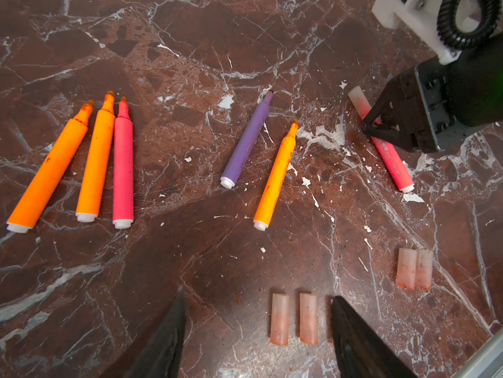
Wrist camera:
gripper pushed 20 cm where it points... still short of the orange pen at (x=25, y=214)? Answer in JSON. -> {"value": false}
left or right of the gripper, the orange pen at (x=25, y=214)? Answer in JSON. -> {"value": "left"}
